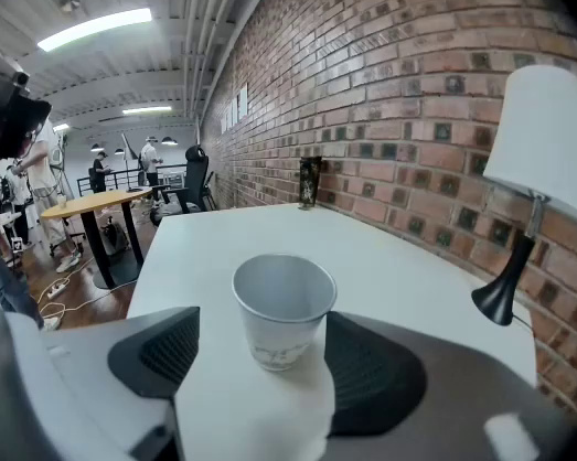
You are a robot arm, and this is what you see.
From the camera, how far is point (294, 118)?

Roughly 739 millimetres.

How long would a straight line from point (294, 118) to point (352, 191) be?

I'd say 494 millimetres.

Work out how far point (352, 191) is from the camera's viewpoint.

558 millimetres or so.

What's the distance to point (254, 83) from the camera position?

Maybe 1007 millimetres.

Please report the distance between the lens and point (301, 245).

About 361 millimetres.

